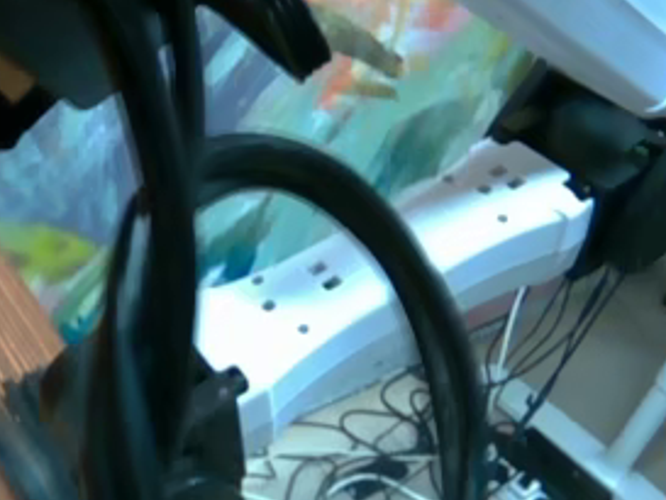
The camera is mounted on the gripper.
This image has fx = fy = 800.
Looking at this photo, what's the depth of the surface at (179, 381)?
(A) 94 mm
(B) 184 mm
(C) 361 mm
A
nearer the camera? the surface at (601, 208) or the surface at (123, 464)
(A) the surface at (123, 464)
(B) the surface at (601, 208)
A
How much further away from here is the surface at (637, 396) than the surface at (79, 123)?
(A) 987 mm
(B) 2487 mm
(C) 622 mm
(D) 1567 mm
A
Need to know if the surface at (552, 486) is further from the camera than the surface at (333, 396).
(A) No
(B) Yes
B
